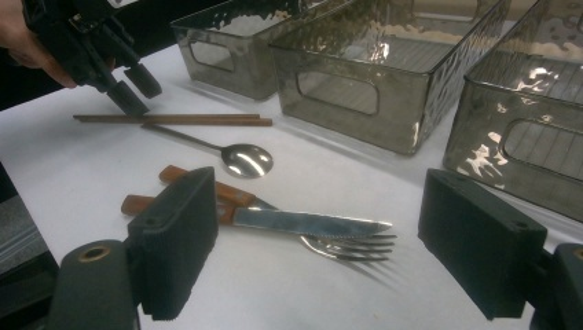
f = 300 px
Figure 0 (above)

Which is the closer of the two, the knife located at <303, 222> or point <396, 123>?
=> The knife located at <303, 222>.
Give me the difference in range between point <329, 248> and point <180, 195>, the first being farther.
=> 0.121 m.
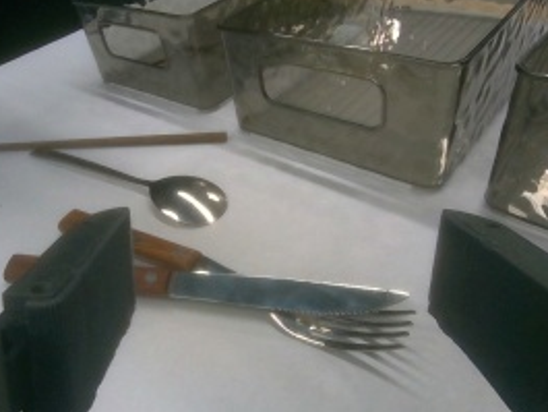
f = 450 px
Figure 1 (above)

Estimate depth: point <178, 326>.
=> 0.208 m.
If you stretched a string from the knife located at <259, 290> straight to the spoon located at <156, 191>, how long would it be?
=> 0.114 m.
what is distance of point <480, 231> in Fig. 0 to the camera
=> 0.074 m.
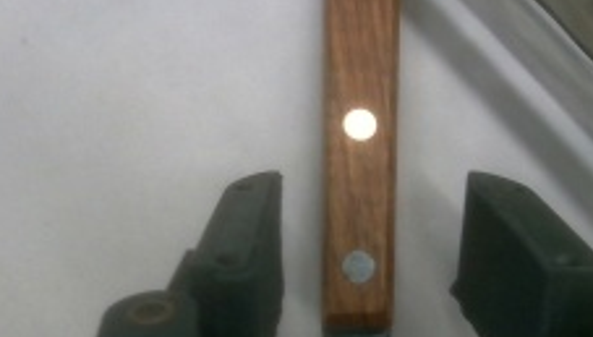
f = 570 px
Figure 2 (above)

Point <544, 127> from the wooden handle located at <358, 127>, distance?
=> 0.041 m.
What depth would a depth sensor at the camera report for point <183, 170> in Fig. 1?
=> 0.300 m.
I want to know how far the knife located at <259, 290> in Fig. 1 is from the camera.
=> 0.206 m.
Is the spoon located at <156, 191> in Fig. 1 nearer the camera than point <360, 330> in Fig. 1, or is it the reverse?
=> Point <360, 330> in Fig. 1.
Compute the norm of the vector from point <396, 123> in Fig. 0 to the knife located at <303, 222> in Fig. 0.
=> 0.110 m.
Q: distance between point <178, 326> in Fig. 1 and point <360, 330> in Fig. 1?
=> 0.083 m.
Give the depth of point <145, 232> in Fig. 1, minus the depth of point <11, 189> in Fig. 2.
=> 0.134 m.
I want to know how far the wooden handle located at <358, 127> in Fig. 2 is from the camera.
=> 0.108 m.
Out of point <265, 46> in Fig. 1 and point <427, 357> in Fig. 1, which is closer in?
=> Point <427, 357> in Fig. 1.
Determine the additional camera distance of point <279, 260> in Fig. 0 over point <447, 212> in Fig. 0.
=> 0.110 m.
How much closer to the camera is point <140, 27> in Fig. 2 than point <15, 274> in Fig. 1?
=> 0.100 m.
